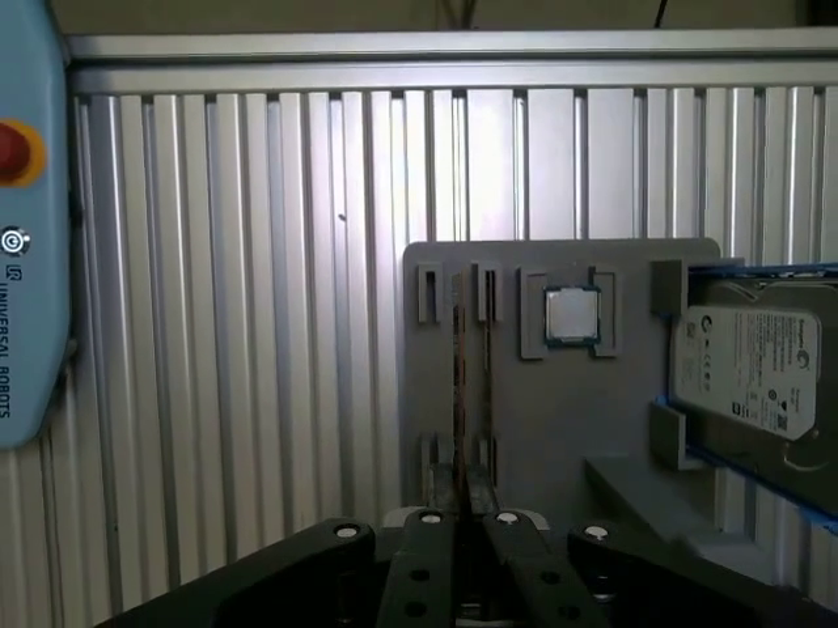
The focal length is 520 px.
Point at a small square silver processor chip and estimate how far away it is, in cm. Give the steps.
Pixel: (571, 317)
Edges: (572, 288), (572, 344)
Size in the image = 344 - 288 = 56 px
Actual size ~ 3.5 cm
Distance from the camera = focal length * actual size / size in the image = 520 * 3.5 / 56 = 32.5 cm
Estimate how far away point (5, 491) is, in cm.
34.1
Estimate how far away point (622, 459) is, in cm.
33.8
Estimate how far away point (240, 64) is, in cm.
32.8
